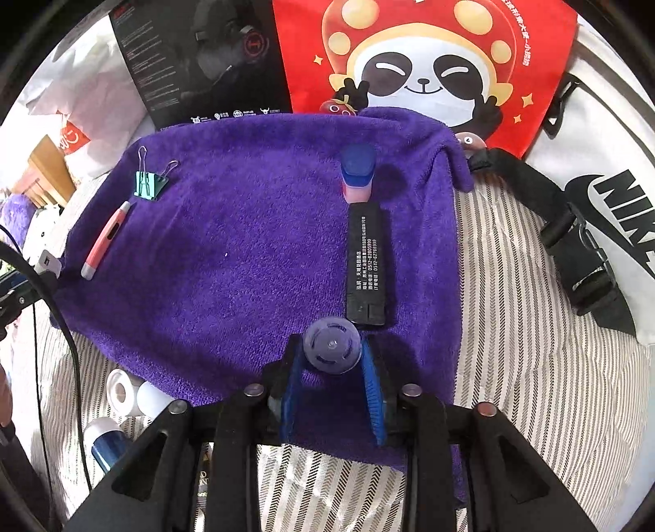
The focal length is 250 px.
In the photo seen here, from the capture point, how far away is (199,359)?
128 mm

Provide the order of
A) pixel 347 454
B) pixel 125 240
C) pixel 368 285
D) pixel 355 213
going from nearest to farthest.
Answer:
1. pixel 347 454
2. pixel 368 285
3. pixel 355 213
4. pixel 125 240

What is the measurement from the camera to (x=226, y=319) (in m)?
0.137

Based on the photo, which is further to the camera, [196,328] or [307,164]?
[307,164]

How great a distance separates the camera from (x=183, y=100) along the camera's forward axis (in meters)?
0.199

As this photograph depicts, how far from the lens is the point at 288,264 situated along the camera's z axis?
15.0cm

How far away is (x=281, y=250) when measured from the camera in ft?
0.506

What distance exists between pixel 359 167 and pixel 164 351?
0.167m

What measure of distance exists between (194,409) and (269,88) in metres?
0.258

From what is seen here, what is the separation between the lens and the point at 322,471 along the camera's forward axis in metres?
0.102

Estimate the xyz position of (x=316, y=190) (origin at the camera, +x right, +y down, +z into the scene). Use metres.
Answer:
(-0.011, -0.063, 0.174)

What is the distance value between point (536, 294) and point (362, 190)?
0.143 meters

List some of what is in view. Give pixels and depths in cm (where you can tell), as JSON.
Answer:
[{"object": "green binder clip", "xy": [150, 184], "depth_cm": 18.2}, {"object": "pink utility knife", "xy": [107, 237]}, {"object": "purple towel", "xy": [254, 229], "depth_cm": 16.3}, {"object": "round blue-grey cap", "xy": [332, 346], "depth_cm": 11.1}]

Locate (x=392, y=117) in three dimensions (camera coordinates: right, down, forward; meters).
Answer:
(0.045, -0.121, 0.158)

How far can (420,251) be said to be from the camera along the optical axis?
0.138 meters

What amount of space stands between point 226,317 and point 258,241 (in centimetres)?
5.3

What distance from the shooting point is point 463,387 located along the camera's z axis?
11.7cm

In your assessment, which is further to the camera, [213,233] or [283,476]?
[213,233]
